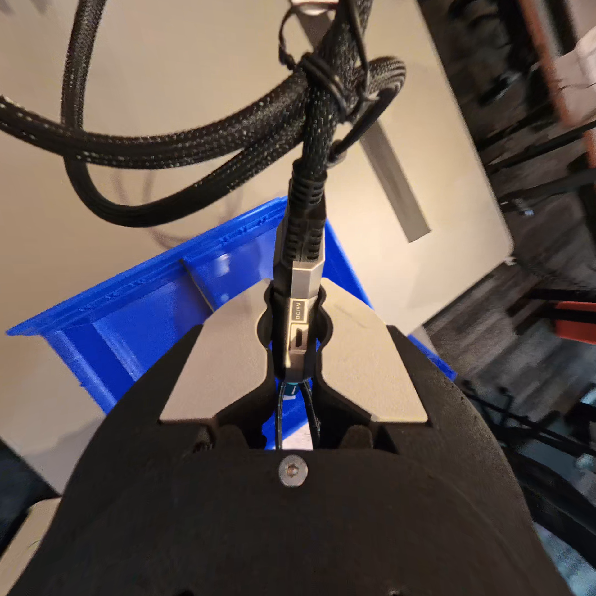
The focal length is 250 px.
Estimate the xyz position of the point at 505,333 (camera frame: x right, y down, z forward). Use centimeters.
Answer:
(158.8, 27.4, 191.4)

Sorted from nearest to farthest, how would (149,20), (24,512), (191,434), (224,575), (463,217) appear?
(224,575) < (191,434) < (149,20) < (463,217) < (24,512)

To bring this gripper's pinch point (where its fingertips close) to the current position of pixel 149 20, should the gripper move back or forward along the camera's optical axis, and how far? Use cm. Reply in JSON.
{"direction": "forward", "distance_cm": 14.2}

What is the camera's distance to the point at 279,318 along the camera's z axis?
0.349 ft

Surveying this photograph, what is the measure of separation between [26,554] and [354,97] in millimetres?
817

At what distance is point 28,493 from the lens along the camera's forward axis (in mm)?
564

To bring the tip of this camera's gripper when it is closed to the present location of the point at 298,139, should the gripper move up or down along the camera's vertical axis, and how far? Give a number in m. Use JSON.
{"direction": "up", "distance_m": 0.037}

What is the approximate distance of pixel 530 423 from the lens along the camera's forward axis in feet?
4.351

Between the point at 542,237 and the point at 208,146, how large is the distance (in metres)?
2.664

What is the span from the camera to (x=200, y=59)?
30.3cm

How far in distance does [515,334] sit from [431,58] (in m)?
2.249

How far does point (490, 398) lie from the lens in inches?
75.28

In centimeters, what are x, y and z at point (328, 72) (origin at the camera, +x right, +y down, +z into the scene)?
(0.8, -5.6, 6.2)

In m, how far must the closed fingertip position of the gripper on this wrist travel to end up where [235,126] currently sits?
0.090

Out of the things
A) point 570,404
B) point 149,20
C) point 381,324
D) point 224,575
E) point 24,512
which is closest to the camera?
point 224,575

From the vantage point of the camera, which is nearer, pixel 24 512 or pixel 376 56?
pixel 376 56

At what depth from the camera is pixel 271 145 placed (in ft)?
0.229

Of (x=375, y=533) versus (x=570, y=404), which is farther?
(x=570, y=404)

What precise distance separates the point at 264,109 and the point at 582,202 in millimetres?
1836

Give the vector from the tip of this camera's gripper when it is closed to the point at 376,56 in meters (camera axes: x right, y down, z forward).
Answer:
(0.115, -0.342, 0.218)

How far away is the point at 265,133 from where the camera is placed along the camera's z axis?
0.067 metres

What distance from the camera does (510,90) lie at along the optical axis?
5.409 ft

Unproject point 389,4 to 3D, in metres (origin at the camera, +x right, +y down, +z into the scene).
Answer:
(0.132, -0.424, 0.361)

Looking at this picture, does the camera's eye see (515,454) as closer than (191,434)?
No

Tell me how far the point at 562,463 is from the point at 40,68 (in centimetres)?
245.3

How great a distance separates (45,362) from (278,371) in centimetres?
33.1

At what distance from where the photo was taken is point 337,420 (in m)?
0.072
